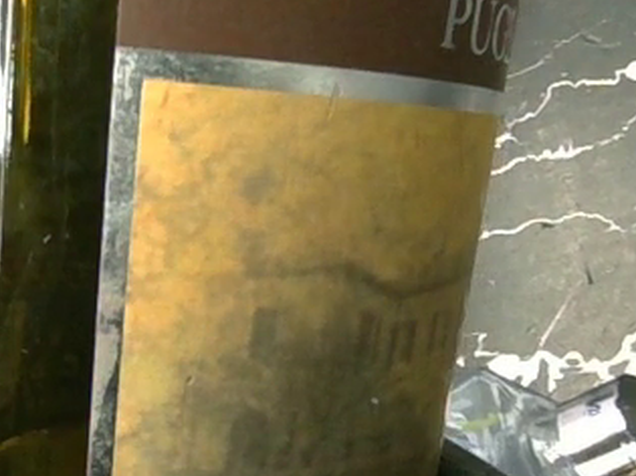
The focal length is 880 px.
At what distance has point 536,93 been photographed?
15.03 inches

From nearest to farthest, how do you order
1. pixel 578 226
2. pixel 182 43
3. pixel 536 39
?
pixel 182 43
pixel 578 226
pixel 536 39

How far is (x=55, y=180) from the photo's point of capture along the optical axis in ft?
0.26

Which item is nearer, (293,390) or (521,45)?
(293,390)

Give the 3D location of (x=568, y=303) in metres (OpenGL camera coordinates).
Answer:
(0.094, -0.026, -0.358)

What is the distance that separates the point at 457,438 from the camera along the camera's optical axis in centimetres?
38.3

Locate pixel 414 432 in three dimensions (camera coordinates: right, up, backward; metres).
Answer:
(0.010, -0.021, -0.094)

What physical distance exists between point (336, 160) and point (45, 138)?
2.6cm

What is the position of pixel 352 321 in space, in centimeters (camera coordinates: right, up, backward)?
(0.3, -0.8, -8.4)

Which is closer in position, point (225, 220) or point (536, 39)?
point (225, 220)

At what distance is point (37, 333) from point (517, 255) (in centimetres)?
31.5

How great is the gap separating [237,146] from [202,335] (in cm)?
1.7

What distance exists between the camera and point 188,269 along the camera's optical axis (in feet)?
0.26

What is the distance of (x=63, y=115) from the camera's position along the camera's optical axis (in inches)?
3.03

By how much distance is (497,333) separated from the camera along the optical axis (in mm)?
376

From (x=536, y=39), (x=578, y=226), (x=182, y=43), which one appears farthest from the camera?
(x=536, y=39)

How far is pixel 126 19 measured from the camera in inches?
2.96

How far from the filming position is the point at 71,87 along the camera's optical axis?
7.7cm

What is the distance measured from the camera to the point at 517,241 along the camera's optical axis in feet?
1.24

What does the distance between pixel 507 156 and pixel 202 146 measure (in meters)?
0.32

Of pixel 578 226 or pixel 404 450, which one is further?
pixel 578 226

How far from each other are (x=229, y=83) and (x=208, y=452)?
1.32 inches
